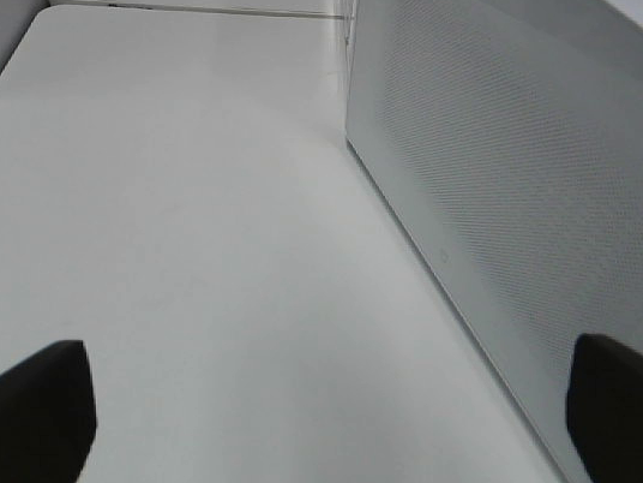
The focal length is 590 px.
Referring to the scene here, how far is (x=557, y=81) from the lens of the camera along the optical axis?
26.7 centimetres

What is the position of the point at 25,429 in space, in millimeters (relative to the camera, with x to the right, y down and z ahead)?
(-47, 30, 98)

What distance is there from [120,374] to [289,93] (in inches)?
12.25

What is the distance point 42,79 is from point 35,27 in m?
0.10

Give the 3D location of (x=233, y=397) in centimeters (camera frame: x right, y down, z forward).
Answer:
(-5.3, 9.4, 36.4)

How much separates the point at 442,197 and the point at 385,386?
0.13 m

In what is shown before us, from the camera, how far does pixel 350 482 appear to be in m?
0.33

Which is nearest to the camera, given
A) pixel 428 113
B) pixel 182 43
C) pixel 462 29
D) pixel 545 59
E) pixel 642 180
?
pixel 642 180

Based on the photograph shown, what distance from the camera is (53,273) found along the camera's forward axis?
0.42 metres

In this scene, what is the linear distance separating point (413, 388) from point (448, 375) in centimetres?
2.5

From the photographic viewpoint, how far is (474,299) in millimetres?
386

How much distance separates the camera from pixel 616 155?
0.25m

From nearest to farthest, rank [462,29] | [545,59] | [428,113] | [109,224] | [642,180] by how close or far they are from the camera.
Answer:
[642,180], [545,59], [462,29], [428,113], [109,224]

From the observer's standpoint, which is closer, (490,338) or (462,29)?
(462,29)

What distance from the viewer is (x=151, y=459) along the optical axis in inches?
13.33

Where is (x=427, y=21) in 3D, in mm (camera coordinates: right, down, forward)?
(64, -132, 353)

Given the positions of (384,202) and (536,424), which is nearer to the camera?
(536,424)

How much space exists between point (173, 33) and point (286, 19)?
0.401 ft

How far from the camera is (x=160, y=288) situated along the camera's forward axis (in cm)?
41.4

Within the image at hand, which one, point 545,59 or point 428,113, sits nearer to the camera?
point 545,59

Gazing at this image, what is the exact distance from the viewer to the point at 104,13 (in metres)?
0.65

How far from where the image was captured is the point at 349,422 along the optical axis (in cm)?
35.6

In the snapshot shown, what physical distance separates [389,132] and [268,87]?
0.589ft
